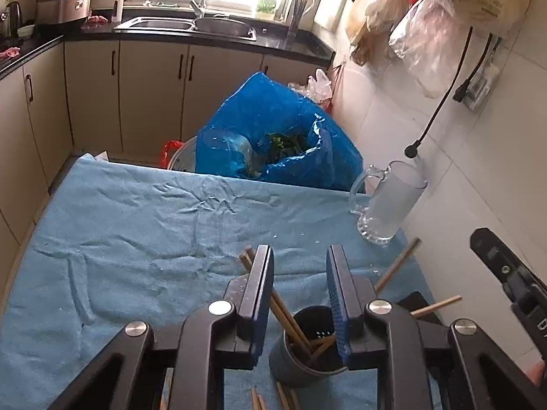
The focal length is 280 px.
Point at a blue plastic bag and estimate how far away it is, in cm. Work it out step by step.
Pixel: (233, 144)
Edge pixels: (209, 120), (348, 137)
Size in pixels = sqrt((348 - 209)**2 + (137 - 120)**2) = 140 px
Actual size ~ 39.1 cm
Distance from the camera = focal length * actual size / size in pixels = 280 * 39.1 / 140 = 78.2 cm
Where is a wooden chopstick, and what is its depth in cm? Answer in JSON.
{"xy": [263, 408], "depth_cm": 25.2}
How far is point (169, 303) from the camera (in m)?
0.325
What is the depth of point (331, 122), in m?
0.805
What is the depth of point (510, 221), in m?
0.429
